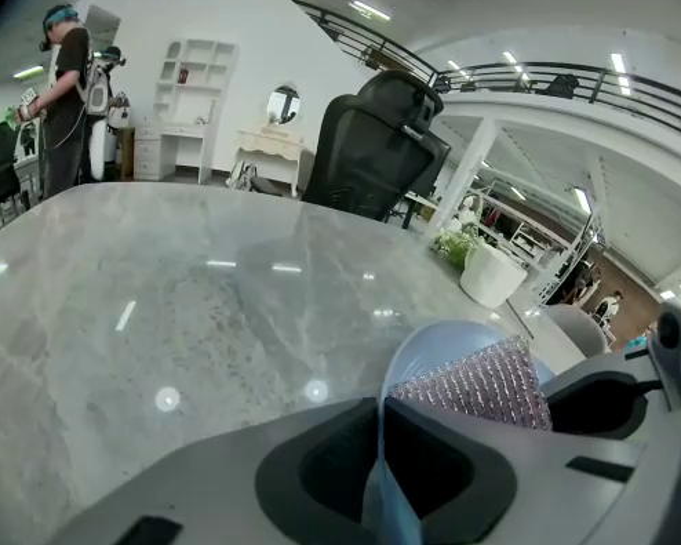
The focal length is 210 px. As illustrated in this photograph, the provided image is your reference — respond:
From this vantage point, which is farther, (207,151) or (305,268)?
(207,151)

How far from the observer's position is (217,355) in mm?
130

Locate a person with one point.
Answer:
[65, 91]

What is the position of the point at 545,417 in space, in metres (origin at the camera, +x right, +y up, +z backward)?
(0.107, -0.077, -0.062)

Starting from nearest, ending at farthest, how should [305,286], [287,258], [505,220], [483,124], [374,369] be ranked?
[374,369], [305,286], [287,258], [483,124], [505,220]

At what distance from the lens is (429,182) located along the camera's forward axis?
152.8cm

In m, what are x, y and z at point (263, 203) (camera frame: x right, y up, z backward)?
(-0.146, 0.131, -0.389)

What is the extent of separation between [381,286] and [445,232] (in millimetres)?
263

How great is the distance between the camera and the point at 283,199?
17.39 inches

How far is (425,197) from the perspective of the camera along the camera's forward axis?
5.263 ft

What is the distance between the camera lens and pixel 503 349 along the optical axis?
8.9cm

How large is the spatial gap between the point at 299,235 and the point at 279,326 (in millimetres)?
182

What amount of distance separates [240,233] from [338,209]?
0.584 meters

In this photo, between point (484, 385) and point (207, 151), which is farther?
point (207, 151)

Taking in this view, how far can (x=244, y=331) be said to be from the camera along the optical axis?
0.503 feet

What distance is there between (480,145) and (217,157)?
12.860 ft

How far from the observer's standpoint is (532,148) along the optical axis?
246.1 centimetres

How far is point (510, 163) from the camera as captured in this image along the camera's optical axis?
3311mm
